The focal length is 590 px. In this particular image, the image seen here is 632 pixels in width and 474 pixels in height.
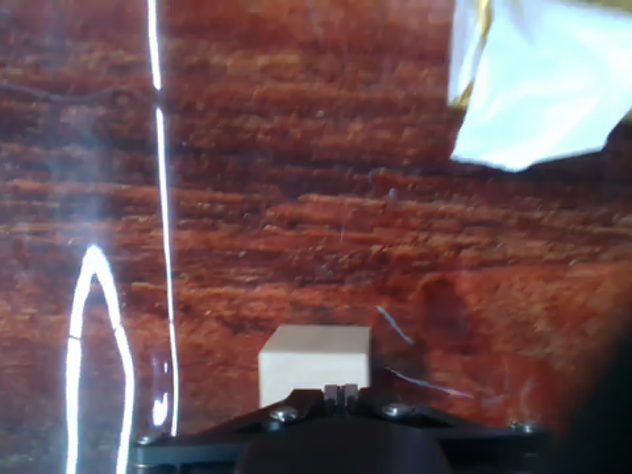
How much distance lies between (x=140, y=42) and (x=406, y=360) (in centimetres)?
25.4

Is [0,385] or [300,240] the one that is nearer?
[300,240]

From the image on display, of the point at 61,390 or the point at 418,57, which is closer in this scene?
the point at 418,57

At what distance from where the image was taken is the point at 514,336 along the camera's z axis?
360 millimetres

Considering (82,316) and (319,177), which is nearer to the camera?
(319,177)

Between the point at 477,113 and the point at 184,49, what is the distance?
180 millimetres

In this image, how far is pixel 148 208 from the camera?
378mm

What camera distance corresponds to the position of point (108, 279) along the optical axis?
0.385 m

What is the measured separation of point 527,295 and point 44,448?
1.061 ft

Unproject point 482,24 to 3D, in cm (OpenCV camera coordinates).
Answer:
(8.5, -10.8, 29.8)

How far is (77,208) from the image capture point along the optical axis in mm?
383

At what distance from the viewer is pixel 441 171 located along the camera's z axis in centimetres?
35.7

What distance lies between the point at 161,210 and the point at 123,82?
0.081 metres

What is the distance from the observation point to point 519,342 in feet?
1.180

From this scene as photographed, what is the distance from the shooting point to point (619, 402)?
13.97 inches

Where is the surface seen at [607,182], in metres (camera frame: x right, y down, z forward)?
(0.174, -0.033, 0.345)

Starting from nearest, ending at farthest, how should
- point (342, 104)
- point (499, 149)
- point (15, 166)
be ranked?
point (499, 149) → point (342, 104) → point (15, 166)

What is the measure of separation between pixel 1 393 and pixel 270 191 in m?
0.218

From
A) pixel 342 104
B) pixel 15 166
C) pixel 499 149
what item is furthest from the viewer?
pixel 15 166

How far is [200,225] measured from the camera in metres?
0.375

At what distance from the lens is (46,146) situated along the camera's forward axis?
0.382 m

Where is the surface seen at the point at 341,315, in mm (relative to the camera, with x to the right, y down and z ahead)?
(16, 49, 371)

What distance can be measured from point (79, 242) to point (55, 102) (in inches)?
3.47
